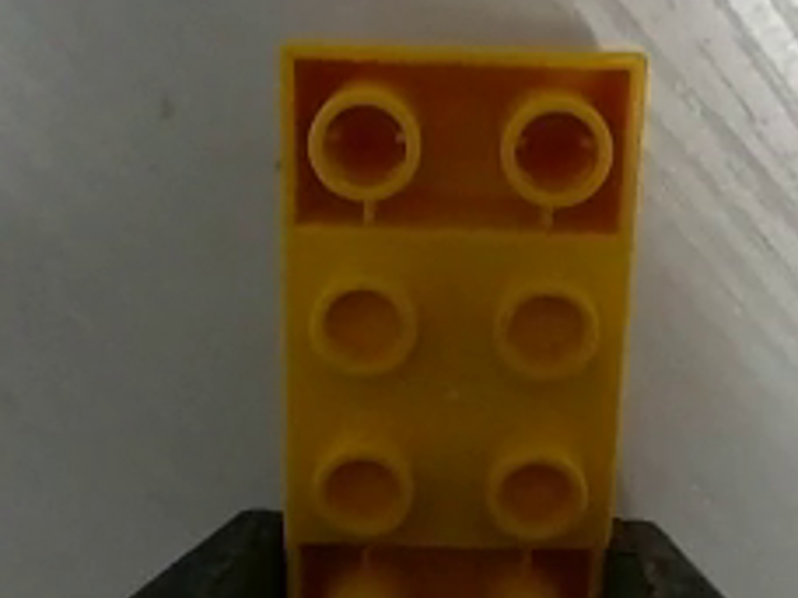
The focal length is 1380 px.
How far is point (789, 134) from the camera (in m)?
0.14
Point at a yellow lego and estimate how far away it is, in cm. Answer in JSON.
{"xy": [460, 180], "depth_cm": 12.3}
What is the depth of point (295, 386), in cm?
12.7
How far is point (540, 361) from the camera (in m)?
0.12
